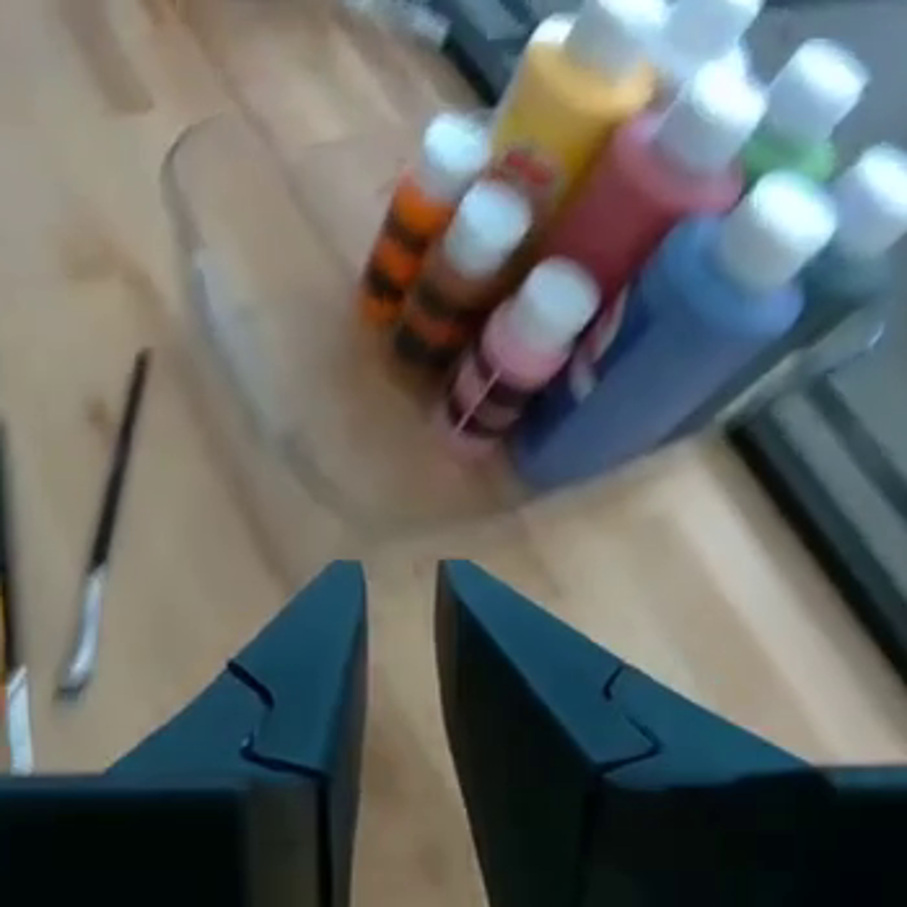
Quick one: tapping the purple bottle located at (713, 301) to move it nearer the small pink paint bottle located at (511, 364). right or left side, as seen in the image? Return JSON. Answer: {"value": "right"}
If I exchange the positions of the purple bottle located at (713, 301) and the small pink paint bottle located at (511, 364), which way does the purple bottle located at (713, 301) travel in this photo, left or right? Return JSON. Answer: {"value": "left"}
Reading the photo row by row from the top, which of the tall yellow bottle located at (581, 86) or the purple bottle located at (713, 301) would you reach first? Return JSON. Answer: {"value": "the tall yellow bottle"}
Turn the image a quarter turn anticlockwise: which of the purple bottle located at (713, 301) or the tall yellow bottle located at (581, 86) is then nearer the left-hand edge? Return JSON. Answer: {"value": "the tall yellow bottle"}
